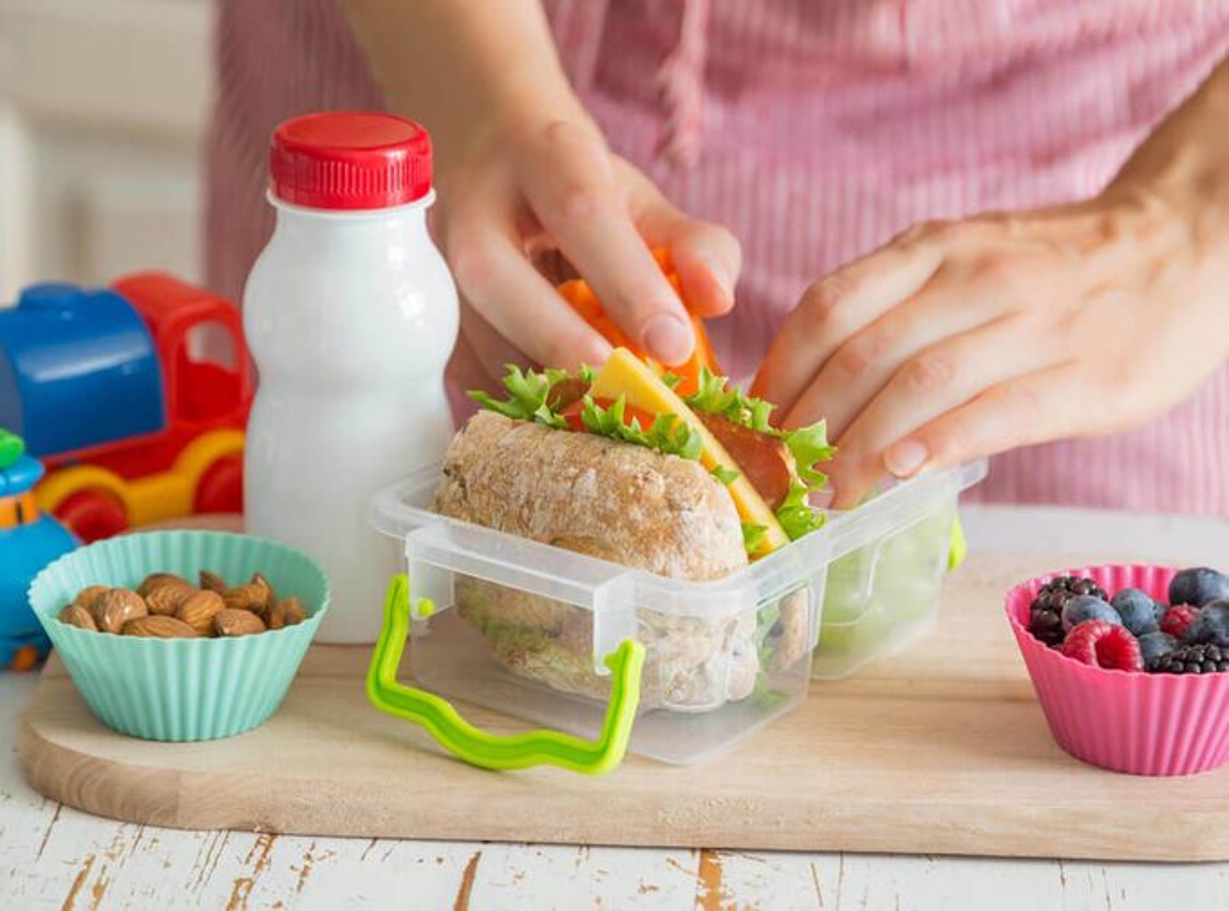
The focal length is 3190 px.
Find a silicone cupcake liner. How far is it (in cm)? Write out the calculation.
Pixel: (181, 662)
Edges: (47, 633), (311, 637)
Size in the image = sqrt((311 - 47)^2 + (637 - 633)^2) = 264 px
Actual size: about 6.4 cm
Depth = focal length * actual size / size in the image = 3190 * 6.4 / 264 = 77.3 cm
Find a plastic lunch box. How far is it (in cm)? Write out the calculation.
Pixel: (644, 626)
Edges: (373, 664), (937, 593)
Size in the image = sqrt((937 - 373)^2 + (664 - 593)^2) = 568 px
Actual size: about 14.0 cm
Depth = focal length * actual size / size in the image = 3190 * 14.0 / 568 = 78.6 cm
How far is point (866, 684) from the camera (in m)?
0.823
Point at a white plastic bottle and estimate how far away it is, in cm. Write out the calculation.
Pixel: (346, 347)
Edges: (331, 640), (356, 116)
Size in the image = sqrt((356 - 331)^2 + (640 - 116)^2) = 525 px
Actual size: about 13.5 cm
Depth = focal length * actual size / size in the image = 3190 * 13.5 / 525 = 82.0 cm
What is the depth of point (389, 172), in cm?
80.6
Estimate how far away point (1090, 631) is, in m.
0.771
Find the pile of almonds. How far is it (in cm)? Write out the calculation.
Pixel: (183, 608)
Edges: (60, 611), (302, 606)
Size in the image = sqrt((302 - 60)^2 + (611 - 606)^2) = 242 px
Actual size: about 6.0 cm
Depth = focal length * actual size / size in the image = 3190 * 6.0 / 242 = 79.1 cm
